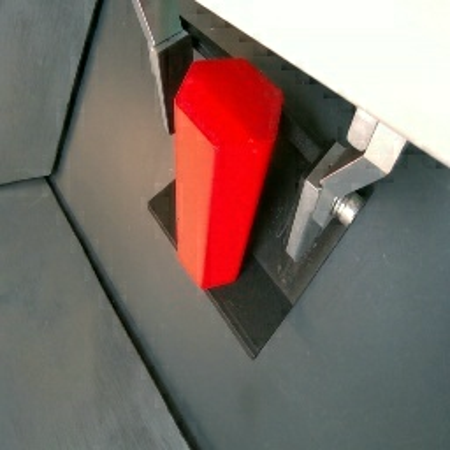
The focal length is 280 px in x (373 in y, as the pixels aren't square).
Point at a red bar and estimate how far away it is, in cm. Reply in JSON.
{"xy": [227, 113], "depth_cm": 11.4}
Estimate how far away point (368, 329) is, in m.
0.175
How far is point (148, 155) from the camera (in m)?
0.264
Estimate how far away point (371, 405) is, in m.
0.178
